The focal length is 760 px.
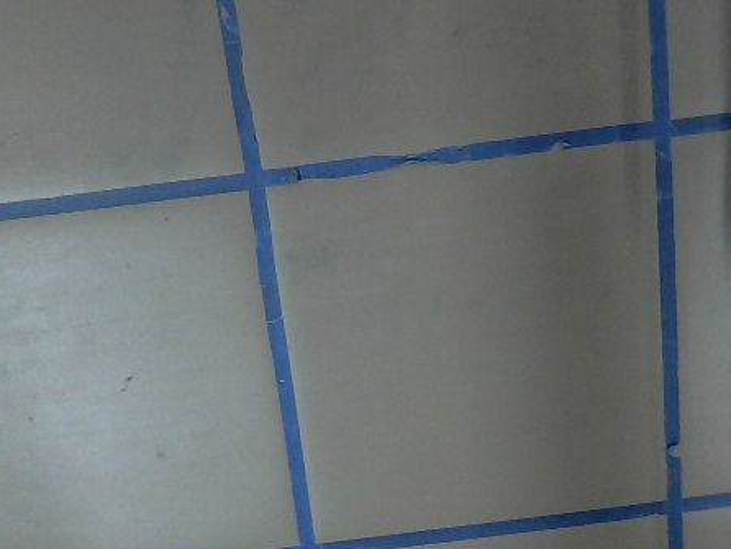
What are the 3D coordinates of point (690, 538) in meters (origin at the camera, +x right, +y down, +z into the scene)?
(0.213, 0.173, 0.496)

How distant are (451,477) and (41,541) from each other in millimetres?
266

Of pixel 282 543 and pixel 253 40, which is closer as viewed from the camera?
pixel 253 40

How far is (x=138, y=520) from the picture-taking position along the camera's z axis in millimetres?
480

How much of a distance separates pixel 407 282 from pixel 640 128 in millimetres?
161

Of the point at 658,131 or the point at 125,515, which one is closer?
the point at 658,131

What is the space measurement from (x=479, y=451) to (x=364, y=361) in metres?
0.09

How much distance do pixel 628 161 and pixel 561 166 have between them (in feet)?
0.13

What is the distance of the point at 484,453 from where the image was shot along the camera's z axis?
0.48 metres

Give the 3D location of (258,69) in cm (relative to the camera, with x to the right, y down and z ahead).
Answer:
(-6.0, -11.5, 43.2)

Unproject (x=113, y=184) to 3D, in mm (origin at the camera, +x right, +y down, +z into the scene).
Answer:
(-145, -52, 441)

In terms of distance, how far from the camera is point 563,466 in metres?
0.48

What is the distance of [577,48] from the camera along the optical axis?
0.44 m

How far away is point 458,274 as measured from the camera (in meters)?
0.46

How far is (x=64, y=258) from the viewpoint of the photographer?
1.467ft

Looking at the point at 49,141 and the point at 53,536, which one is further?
the point at 53,536

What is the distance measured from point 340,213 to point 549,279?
0.13 metres

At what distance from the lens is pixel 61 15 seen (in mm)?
422

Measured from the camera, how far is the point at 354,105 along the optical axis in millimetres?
438

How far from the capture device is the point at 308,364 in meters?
0.47

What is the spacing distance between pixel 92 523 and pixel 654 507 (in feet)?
1.19
